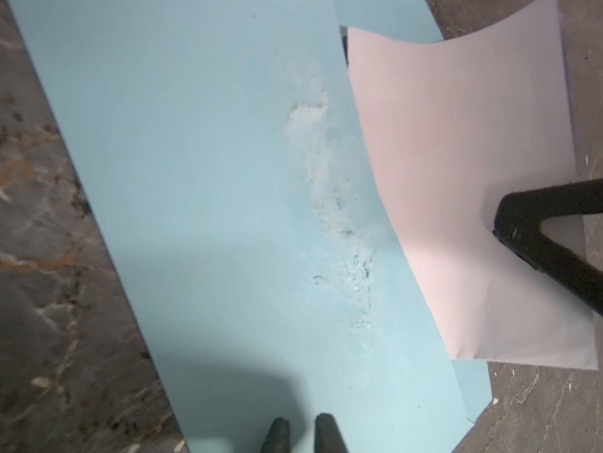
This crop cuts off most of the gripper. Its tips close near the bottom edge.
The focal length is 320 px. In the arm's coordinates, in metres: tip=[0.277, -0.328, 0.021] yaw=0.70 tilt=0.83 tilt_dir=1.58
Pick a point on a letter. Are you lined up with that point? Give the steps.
Letter: pixel (463, 184)
Where the gripper would land if lowered vertically: (285, 432)
Error right in the image ≈ 0.065 m
Error up in the image ≈ 0.081 m
Image right, in the arm's axes = (cos(yaw), sin(yaw)) = (cos(0.70), sin(0.70)) = (0.765, 0.644)
Image up, in the arm's axes = (-sin(yaw), cos(yaw)) = (-0.644, 0.765)
Move = error right × image right + error up × image up = 0.065 × (0.765, 0.644) + 0.081 × (-0.644, 0.765) = (-0.002, 0.104) m
New position = tip + move = (0.277, -0.328) + (-0.002, 0.104) = (0.275, -0.224) m
Length of the move = √((-0.002)² + 0.104²) = 0.104 m
Lined up (within 0.02 m)? 0.104 ≥ 0.02, so no
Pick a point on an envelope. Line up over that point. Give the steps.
Envelope: pixel (217, 209)
Where the gripper would land if lowered vertically: (285, 432)
Error right in the image ≈ -0.026 m
Error up in the image ≈ 0.062 m
Image right, in the arm's axes = (cos(yaw), sin(yaw)) = (cos(0.70), sin(0.70)) = (0.765, 0.644)
Image up, in the arm's axes = (-sin(yaw), cos(yaw)) = (-0.644, 0.765)
Move = error right × image right + error up × image up = -0.026 × (0.765, 0.644) + 0.062 × (-0.644, 0.765) = (-0.060, 0.031) m
New position = tip + move = (0.277, -0.328) + (-0.060, 0.031) = (0.217, -0.297) m
Length of the move = √((-0.060)² + 0.031²) = 0.068 m
Lined up before moving (within 0.02 m)? 0.068 ≥ 0.02, so no
